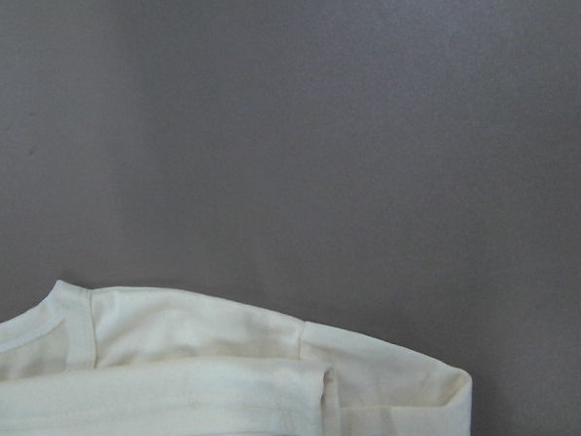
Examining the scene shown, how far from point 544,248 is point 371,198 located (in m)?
0.075

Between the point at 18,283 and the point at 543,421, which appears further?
the point at 18,283

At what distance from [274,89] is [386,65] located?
53mm

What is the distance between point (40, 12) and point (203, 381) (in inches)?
8.49

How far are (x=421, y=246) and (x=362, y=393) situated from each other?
70 millimetres

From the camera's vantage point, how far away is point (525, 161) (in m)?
0.193

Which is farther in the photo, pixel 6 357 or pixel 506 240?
pixel 6 357

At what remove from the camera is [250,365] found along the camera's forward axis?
20.9cm

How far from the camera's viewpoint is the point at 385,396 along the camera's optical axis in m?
0.199

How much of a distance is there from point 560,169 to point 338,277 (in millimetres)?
105

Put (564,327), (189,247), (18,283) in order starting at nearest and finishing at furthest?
(564,327) < (189,247) < (18,283)

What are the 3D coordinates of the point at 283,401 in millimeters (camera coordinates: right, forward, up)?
(-3, 204, -83)

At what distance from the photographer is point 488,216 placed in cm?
19.6

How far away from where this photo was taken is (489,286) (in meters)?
0.196

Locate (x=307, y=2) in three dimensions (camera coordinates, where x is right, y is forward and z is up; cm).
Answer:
(0.8, 21.3, 10.2)

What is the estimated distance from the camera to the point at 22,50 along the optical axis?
0.250 m

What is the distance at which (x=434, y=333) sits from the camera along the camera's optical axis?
0.201 m

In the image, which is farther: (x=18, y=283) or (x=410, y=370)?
(x=18, y=283)

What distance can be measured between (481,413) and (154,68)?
0.225m

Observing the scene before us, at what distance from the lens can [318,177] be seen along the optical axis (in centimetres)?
21.2

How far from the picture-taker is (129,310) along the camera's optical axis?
234 millimetres

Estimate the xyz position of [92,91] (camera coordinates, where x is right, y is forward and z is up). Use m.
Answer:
(-0.105, 0.240, 0.067)

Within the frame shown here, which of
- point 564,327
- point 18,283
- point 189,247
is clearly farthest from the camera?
point 18,283
